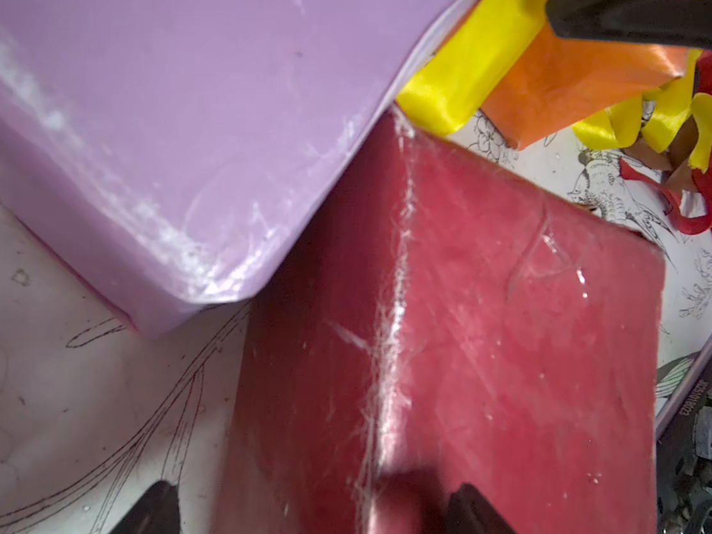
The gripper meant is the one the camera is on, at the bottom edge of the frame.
required lateral move for the dark red gift box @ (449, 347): Right
the dark red gift box depth estimate: 4 inches
Wrist-cam up/down from the gripper axis toward the dark red gift box: Up
